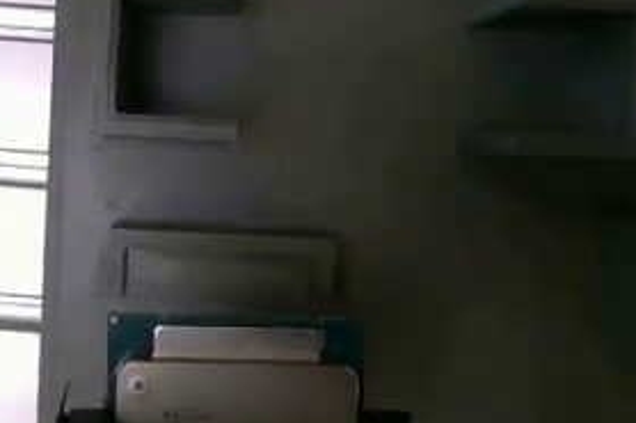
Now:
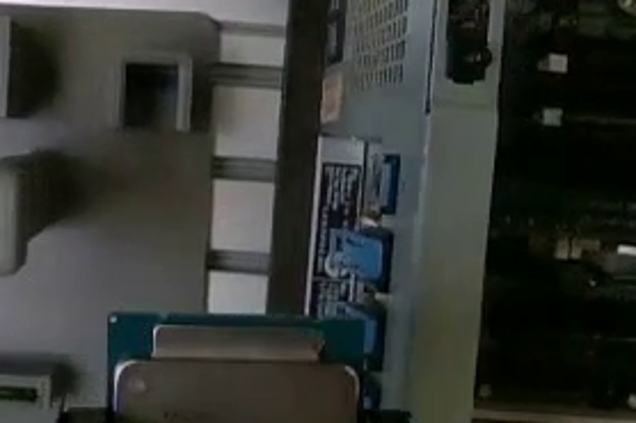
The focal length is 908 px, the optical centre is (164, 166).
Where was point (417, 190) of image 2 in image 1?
out of view
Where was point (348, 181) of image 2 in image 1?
out of view
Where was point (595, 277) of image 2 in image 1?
out of view
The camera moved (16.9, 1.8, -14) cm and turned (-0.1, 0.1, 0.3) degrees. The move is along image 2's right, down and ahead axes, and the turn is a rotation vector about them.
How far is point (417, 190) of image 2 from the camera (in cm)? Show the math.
Same point in image 1: out of view, so can't triangulate
Depth ≈ 21.5 cm
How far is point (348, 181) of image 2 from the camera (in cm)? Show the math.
Same point in image 1: out of view, so can't triangulate
Depth ≈ 36.3 cm
